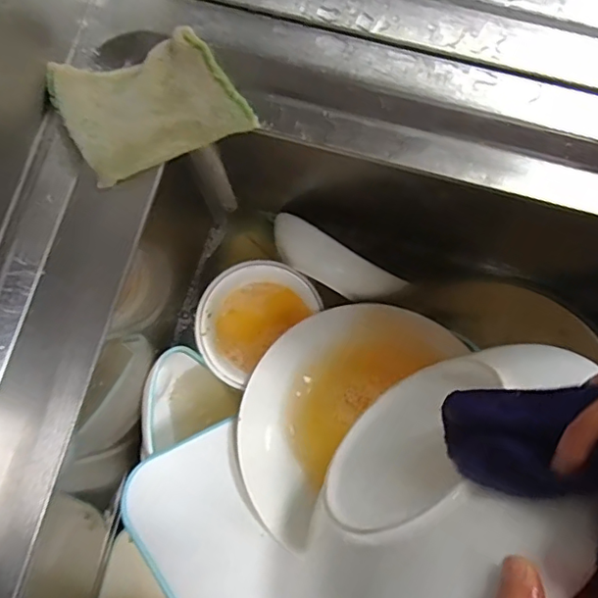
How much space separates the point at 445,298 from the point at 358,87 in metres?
0.229

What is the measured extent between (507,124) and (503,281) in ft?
0.647

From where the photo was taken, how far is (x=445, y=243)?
1.669ft

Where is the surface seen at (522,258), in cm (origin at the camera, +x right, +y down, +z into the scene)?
(20.0, -3.7, 50.2)

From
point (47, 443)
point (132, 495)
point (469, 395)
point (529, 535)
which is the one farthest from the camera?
point (47, 443)

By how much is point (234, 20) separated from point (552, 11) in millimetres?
212

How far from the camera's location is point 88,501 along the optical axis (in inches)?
19.48

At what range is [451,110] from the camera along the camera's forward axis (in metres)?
0.359

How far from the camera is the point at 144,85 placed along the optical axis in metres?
0.358

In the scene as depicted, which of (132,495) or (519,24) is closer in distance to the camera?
(519,24)

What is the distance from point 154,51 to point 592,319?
0.426 m

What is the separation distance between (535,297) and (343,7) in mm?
304

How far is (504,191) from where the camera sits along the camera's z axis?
355mm

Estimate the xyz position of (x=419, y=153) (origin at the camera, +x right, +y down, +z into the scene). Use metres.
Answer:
(0.078, -0.094, 0.361)

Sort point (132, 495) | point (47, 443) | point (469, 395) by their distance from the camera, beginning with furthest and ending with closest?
point (47, 443)
point (132, 495)
point (469, 395)

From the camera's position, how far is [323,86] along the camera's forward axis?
1.197ft

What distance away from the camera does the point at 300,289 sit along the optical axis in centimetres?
51.0

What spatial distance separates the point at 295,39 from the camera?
0.363 metres

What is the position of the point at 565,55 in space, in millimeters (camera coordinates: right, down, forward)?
(174, -159, 366)

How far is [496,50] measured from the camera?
14.26 inches

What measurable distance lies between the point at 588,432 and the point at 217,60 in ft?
1.003

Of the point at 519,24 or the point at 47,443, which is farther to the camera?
the point at 47,443
